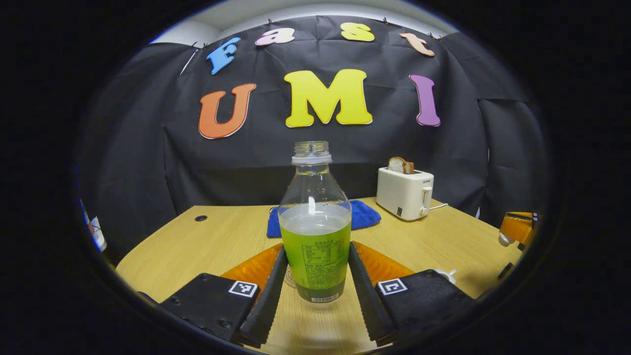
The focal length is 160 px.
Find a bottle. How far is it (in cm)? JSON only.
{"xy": [314, 208], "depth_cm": 10.0}
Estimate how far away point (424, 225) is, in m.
0.351
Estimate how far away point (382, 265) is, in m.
0.089
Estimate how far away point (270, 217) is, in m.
0.458
